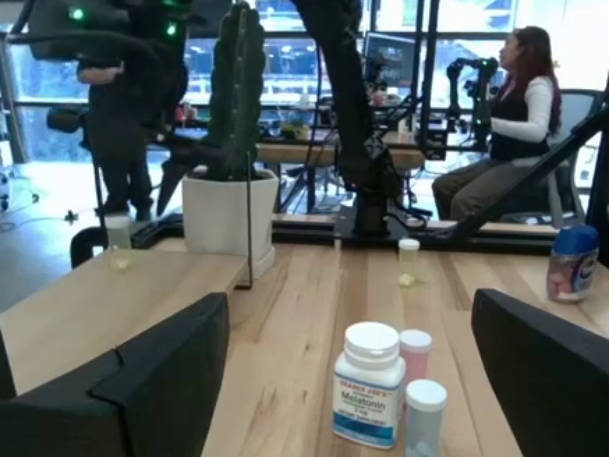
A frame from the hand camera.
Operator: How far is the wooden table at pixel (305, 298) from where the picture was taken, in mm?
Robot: 575 mm
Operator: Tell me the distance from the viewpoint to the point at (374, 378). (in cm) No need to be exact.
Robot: 31 cm
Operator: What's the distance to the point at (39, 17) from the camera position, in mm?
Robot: 361 mm
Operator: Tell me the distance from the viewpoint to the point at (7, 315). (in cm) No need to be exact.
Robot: 44 cm
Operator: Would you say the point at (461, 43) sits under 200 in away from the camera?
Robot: Yes
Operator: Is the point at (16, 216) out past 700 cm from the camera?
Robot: No
